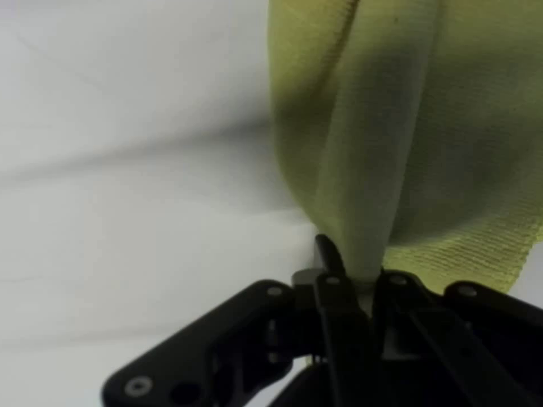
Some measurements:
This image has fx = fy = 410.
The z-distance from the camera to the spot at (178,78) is 15.8 centimetres.
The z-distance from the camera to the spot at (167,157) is 17.3 centimetres.
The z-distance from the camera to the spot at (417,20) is 14.1 centimetres.
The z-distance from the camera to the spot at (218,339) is 9.8 centimetres.
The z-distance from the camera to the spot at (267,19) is 14.8 centimetres.
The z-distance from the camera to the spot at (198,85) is 15.9 centimetres.
